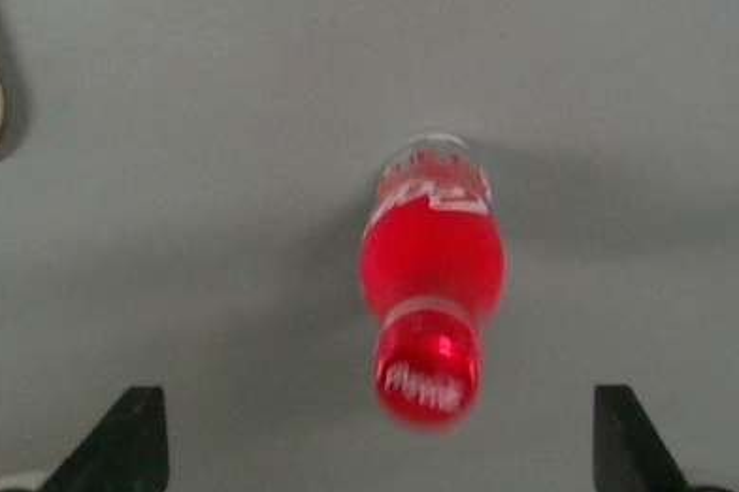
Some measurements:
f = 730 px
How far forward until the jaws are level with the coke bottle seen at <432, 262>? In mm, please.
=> approximately 60 mm
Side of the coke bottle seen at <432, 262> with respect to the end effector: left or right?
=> right
